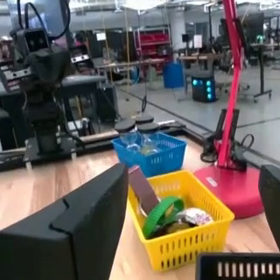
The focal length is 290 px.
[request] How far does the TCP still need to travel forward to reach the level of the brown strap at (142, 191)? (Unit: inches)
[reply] 10.5 inches
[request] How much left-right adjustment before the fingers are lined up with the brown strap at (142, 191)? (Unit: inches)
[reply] 1.9 inches left
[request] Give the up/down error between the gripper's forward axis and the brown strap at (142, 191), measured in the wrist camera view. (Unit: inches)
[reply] 7.2 inches down
